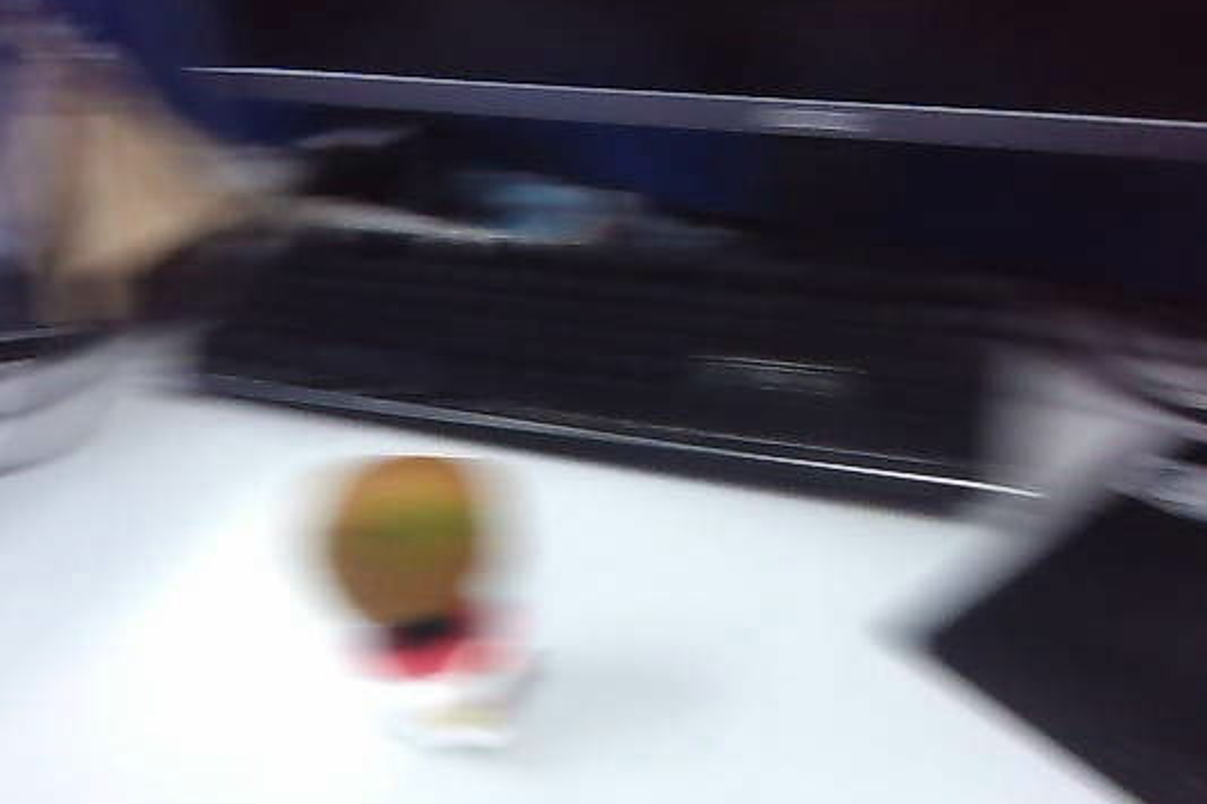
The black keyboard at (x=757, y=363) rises 46mm from the table.
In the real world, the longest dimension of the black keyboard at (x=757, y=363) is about 395mm.
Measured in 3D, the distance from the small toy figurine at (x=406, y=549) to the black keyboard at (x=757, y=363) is 241mm.
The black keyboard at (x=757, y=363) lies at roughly 501mm from the camera.
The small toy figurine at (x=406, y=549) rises 109mm from the table.
